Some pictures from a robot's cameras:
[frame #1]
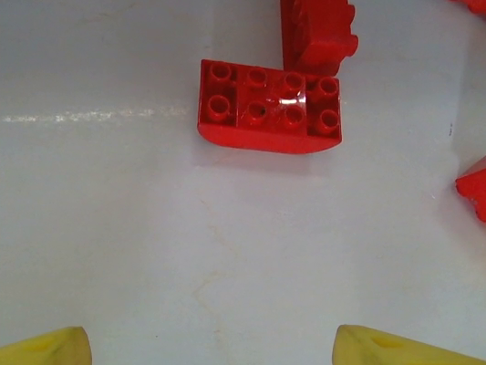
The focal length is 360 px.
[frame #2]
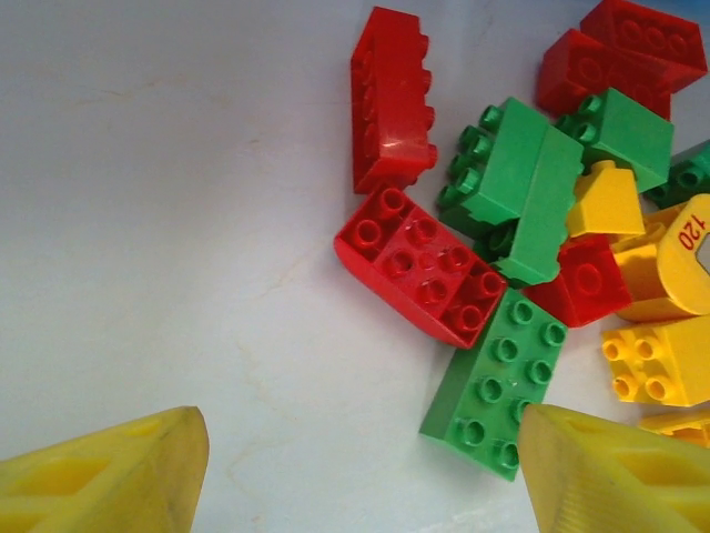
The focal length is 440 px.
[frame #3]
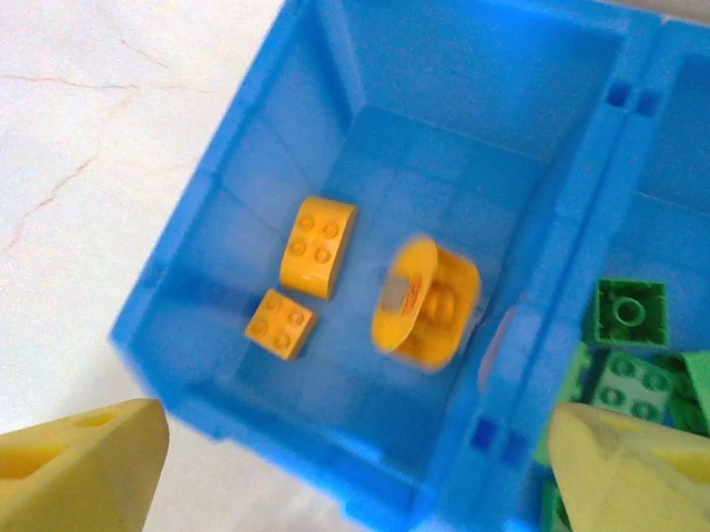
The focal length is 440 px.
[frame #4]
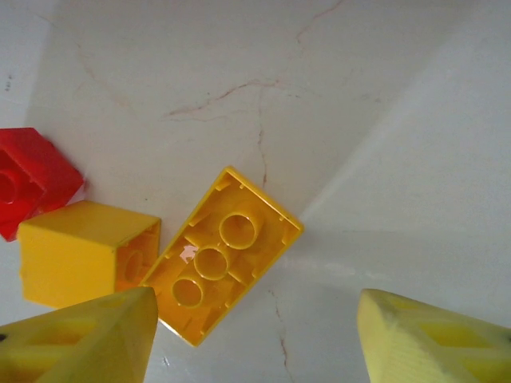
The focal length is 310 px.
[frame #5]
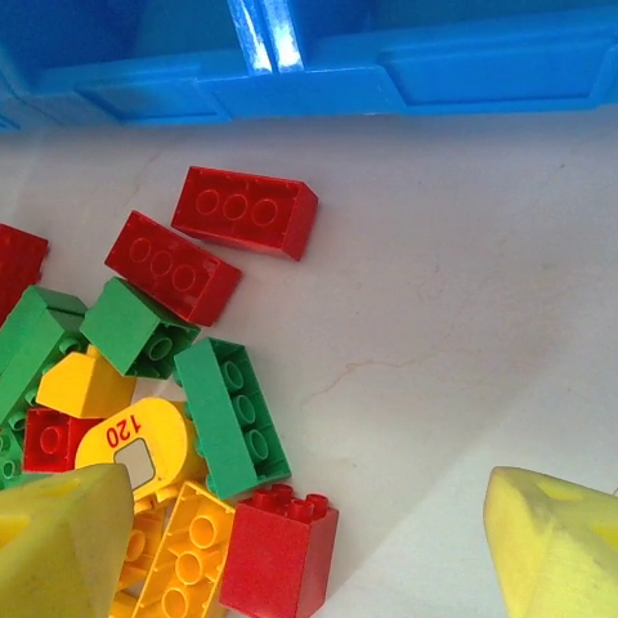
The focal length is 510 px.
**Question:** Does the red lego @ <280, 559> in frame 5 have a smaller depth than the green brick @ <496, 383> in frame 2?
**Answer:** nope

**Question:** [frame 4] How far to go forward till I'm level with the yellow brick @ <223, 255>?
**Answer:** 1.7cm

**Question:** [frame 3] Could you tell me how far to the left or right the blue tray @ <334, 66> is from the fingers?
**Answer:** left 1.3cm

